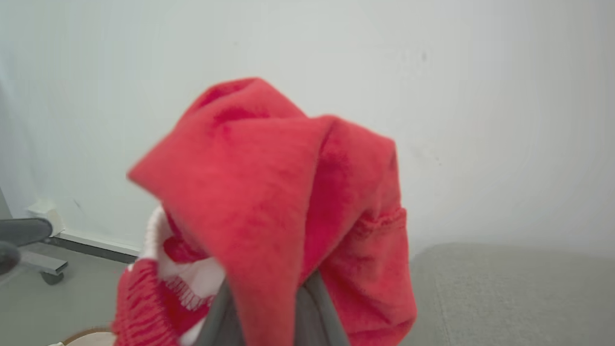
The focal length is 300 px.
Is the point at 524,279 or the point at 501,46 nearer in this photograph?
the point at 524,279

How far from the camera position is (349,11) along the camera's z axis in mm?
524

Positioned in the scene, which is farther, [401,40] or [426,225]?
[426,225]

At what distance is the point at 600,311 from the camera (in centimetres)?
31.2

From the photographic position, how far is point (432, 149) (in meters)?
0.57

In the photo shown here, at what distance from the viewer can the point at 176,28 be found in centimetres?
59.0

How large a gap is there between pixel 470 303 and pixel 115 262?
37.98 inches

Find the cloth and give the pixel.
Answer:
(268, 194)

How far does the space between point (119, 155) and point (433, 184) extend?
0.74m

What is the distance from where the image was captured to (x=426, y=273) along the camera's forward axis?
0.43 meters

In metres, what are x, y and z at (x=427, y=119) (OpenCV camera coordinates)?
(0.210, -0.093, 0.553)

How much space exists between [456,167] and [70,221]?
108.2cm

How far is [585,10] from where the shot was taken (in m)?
0.46

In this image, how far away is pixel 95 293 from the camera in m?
0.73

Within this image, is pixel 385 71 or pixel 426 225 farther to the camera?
pixel 426 225

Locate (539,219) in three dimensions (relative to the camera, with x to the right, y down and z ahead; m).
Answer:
(0.429, 0.088, 0.569)

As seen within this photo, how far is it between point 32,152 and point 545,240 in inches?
51.14

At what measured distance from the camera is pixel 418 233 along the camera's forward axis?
62.8 centimetres
